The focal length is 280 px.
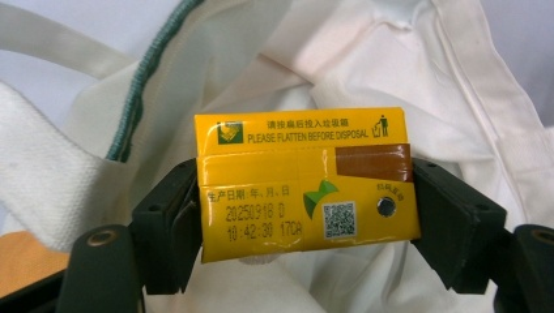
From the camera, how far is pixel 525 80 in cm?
24.1

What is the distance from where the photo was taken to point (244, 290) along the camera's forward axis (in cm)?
14.5

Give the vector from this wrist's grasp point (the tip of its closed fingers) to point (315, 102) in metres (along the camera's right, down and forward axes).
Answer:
(0.017, -0.045, 0.082)

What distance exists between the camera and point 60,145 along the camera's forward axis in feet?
0.224

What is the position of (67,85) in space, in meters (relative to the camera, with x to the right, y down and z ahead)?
(-0.150, -0.051, 0.200)

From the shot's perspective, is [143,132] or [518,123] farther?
[518,123]

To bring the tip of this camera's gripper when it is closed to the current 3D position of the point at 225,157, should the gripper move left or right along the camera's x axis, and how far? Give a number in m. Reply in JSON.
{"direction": "left", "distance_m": 0.024}

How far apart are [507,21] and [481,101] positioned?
0.115m

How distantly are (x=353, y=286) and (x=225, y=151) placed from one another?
0.127 meters

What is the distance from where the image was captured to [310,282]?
17.3cm

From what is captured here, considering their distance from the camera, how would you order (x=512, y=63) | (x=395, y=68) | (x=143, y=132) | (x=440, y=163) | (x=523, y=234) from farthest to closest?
1. (x=512, y=63)
2. (x=395, y=68)
3. (x=440, y=163)
4. (x=143, y=132)
5. (x=523, y=234)

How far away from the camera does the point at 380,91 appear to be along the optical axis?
0.187 meters

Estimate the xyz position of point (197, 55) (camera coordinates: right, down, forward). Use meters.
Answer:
(-0.033, -0.042, 0.117)

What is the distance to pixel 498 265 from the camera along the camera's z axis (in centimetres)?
6.6

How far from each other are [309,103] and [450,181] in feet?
0.477

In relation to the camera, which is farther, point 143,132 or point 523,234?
point 143,132

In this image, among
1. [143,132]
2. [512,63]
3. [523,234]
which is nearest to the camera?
[523,234]

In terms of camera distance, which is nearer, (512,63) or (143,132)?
(143,132)

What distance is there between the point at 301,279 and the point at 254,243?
10.9 cm

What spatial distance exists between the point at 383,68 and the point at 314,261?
0.462ft

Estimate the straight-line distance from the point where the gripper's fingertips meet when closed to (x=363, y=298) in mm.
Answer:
94

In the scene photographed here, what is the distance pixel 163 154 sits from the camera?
0.113 meters

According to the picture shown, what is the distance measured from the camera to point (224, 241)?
7.5 centimetres

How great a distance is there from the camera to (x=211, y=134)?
0.252ft

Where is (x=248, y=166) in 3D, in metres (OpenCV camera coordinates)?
(-0.008, 0.003, 0.077)

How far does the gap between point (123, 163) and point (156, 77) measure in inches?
1.19

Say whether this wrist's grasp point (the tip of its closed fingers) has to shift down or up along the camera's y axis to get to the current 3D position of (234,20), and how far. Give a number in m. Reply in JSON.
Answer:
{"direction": "up", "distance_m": 0.071}
